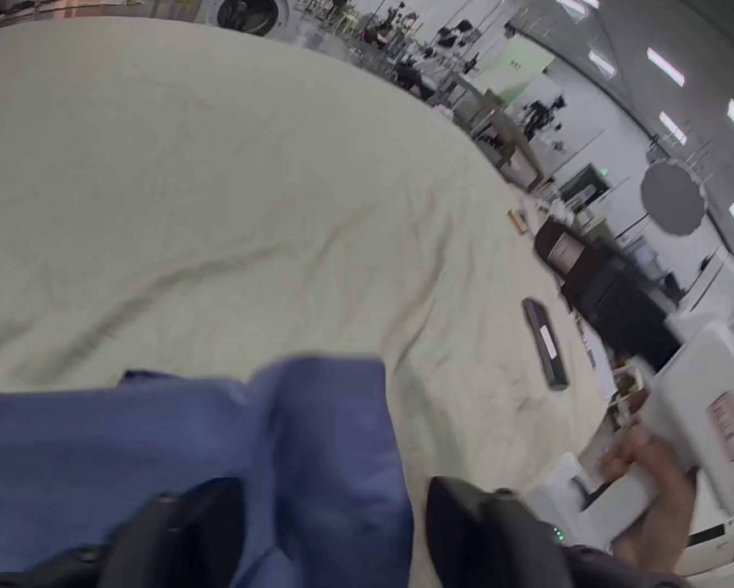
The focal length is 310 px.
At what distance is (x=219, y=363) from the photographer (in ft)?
0.592

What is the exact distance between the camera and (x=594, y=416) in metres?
0.514

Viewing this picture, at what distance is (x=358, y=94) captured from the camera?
2.183 feet

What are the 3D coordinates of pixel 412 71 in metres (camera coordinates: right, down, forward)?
(0.766, -3.429, 4.063)

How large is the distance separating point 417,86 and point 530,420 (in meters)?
5.208

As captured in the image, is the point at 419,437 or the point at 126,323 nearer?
the point at 126,323

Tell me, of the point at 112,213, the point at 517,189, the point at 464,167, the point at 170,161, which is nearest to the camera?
the point at 112,213

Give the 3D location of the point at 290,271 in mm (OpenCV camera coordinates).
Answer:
(-63, -20, 255)

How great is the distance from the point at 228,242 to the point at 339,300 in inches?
4.13

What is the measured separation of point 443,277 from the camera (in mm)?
390

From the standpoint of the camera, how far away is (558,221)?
202mm

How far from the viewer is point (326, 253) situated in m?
0.290

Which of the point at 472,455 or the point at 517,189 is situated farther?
the point at 517,189

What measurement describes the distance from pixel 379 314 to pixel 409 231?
0.157 m

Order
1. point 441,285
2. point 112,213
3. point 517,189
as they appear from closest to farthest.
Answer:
point 112,213 → point 441,285 → point 517,189

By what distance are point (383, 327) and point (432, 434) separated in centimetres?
10.6

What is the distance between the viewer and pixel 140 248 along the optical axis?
18.6cm

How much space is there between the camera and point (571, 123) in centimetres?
362.6

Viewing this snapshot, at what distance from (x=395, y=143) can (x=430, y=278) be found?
342 mm

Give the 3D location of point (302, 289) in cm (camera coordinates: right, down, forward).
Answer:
(-5.2, -0.4, 25.2)

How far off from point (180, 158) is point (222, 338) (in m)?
0.194

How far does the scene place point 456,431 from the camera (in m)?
0.270

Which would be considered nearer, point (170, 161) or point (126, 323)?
point (126, 323)
